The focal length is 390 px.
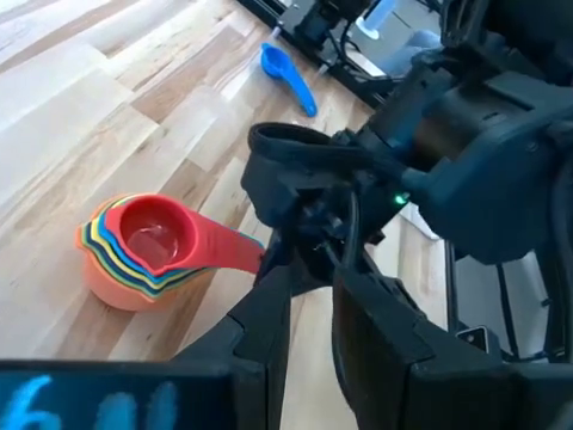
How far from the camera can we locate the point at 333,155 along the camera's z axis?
237 millimetres

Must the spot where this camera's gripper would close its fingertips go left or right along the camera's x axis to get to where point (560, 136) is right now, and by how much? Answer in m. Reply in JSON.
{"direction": "right", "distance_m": 0.100}

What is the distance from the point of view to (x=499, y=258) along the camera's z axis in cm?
18.5

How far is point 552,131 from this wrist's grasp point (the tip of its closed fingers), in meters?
0.118

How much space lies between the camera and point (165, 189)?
38.8cm

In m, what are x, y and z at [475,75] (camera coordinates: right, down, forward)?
(0.098, -0.072, 0.201)

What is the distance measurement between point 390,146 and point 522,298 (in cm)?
286.8

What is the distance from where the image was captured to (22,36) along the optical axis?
38.9 cm

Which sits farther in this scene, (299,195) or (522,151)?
(299,195)

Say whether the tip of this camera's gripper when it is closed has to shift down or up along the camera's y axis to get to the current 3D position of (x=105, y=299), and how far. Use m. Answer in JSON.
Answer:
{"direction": "down", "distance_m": 0.044}

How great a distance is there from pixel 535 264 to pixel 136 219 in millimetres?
3288

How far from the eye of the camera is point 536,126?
0.505 ft

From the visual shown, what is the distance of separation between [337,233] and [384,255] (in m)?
0.310

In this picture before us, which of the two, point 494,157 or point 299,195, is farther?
point 299,195

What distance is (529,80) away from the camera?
17.9cm

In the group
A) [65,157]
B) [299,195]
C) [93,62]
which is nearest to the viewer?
[299,195]

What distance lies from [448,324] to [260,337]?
0.530 m

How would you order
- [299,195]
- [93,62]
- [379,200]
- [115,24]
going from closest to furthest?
1. [299,195]
2. [379,200]
3. [93,62]
4. [115,24]

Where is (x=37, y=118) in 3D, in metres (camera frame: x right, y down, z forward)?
(-0.230, -0.089, 0.351)

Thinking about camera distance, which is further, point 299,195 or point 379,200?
point 379,200

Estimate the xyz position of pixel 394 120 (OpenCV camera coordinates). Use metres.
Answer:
(0.064, -0.056, 0.230)

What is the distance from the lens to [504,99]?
0.177 metres

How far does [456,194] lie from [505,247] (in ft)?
0.134

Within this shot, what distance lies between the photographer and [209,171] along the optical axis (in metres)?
0.433

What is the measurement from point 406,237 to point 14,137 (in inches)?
19.53

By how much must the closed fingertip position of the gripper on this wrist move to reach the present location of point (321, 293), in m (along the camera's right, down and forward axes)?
(0.031, 0.067, 0.321)

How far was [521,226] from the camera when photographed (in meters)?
0.176
